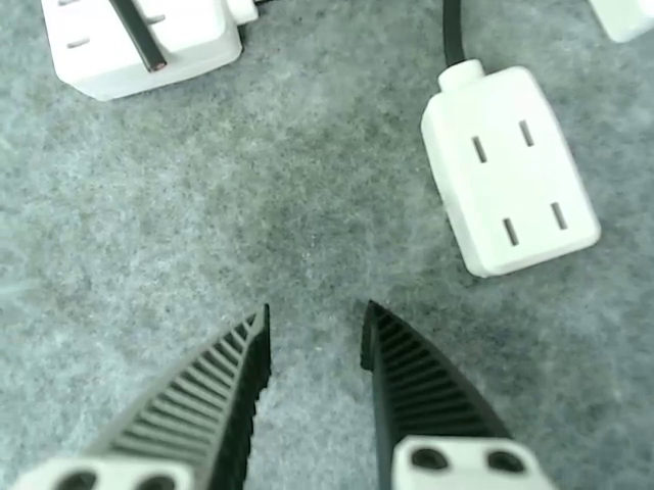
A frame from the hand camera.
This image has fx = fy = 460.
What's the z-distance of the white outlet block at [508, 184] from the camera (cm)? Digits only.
11.8
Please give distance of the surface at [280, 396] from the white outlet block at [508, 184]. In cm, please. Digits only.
9.2
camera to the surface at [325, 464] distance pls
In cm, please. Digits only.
14.5
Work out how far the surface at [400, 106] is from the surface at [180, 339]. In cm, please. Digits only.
10.1
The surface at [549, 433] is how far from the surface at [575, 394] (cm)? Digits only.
1.4
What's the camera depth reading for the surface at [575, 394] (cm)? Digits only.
13.6
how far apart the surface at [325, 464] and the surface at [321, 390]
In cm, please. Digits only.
2.3
